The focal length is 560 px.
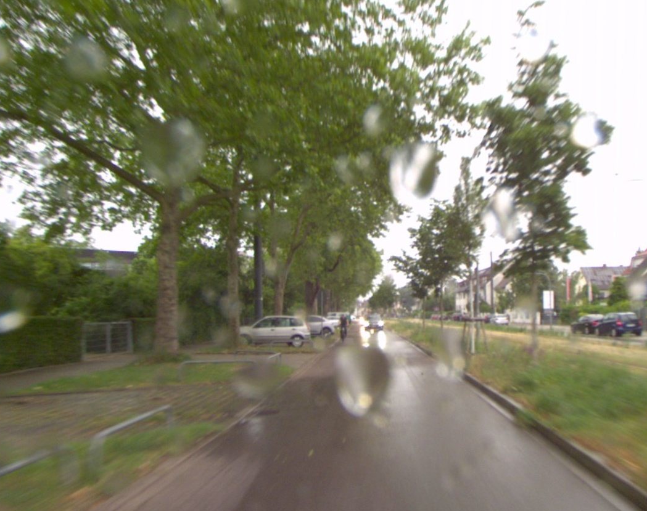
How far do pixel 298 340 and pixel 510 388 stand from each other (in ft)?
49.9

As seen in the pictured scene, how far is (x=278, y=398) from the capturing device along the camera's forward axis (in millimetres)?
11929

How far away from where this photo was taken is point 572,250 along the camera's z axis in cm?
1003

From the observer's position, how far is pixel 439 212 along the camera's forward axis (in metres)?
24.6

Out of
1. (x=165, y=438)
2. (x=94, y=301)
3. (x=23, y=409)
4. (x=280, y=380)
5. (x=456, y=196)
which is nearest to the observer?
(x=165, y=438)

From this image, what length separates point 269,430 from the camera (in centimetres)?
854

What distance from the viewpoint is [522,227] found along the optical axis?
10.9m

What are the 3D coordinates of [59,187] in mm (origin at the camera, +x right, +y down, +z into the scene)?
(-8359, -2073, 19530)

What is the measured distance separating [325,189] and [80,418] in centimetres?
783

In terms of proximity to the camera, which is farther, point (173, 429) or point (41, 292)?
point (41, 292)

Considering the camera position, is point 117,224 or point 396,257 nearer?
point 117,224

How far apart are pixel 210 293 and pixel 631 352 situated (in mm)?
21221

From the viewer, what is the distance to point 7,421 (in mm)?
9392

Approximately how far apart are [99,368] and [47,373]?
1.36 m

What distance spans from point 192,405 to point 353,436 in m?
4.39

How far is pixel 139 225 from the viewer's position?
27883 millimetres

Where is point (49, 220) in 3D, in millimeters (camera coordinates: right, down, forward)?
(-9069, -1026, 20312)

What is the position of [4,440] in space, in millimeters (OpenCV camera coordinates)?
(-4395, 2612, 8086)

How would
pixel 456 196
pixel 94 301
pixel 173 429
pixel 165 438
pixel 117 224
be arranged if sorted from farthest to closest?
1. pixel 117 224
2. pixel 94 301
3. pixel 456 196
4. pixel 173 429
5. pixel 165 438

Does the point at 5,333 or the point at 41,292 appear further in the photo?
the point at 41,292

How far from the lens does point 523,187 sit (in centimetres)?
1101

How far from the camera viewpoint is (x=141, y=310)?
90.3ft

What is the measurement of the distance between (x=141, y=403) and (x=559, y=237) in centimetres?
852
